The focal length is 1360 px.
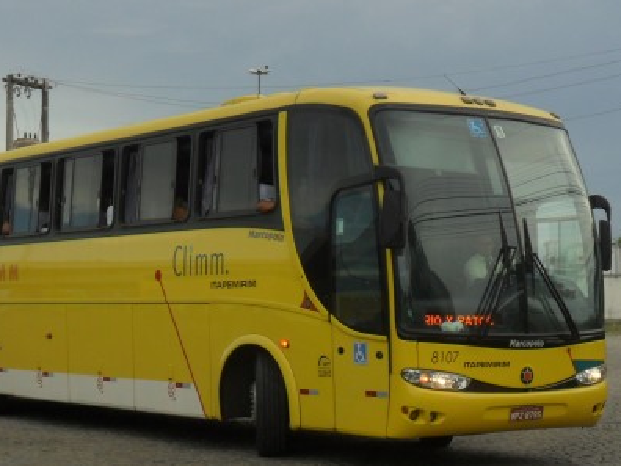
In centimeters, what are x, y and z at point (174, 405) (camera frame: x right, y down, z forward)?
(-150, 191, 1503)

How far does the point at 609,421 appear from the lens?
17374 mm

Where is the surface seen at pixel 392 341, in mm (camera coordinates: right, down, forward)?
(723, 951, 11994)

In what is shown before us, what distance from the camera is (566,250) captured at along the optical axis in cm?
1277

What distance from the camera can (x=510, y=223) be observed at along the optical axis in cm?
1238

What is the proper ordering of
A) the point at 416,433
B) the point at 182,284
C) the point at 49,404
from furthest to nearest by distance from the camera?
the point at 49,404
the point at 182,284
the point at 416,433

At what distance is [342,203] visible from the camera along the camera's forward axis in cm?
1269

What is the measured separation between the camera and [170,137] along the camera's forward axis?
15.4 metres

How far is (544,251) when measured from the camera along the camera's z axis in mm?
12548

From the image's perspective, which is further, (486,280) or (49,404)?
(49,404)

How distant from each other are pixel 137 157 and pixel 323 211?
3884 mm

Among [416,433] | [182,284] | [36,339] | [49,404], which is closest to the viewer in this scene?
[416,433]

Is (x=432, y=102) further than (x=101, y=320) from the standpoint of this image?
No

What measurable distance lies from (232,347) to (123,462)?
1.61 m

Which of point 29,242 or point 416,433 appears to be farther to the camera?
point 29,242

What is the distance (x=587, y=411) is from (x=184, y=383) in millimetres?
4499

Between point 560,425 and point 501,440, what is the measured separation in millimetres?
2950

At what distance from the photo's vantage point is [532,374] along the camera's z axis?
40.2 ft

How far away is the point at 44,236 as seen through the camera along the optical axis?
58.4ft

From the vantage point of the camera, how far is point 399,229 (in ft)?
39.0

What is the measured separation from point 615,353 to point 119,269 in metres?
23.4

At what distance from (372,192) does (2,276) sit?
7965mm

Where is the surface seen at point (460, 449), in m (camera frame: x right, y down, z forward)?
(1.59, 2.30, 14.49)
